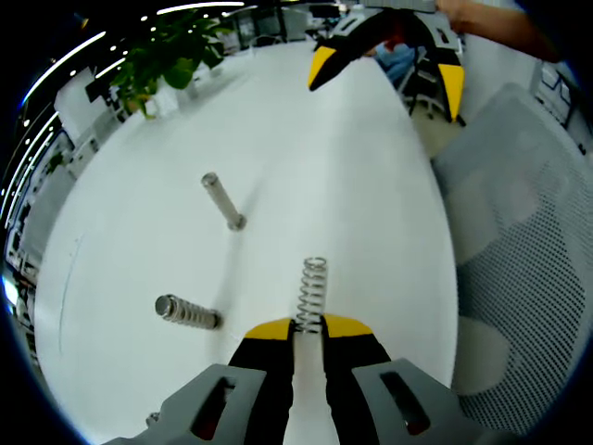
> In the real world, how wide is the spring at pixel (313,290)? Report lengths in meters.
0.017 meters
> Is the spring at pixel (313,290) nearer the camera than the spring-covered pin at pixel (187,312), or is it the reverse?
the spring-covered pin
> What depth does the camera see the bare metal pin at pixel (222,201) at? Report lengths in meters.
0.137 meters
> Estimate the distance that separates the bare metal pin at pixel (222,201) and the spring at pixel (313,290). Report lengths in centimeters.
9.2 centimeters
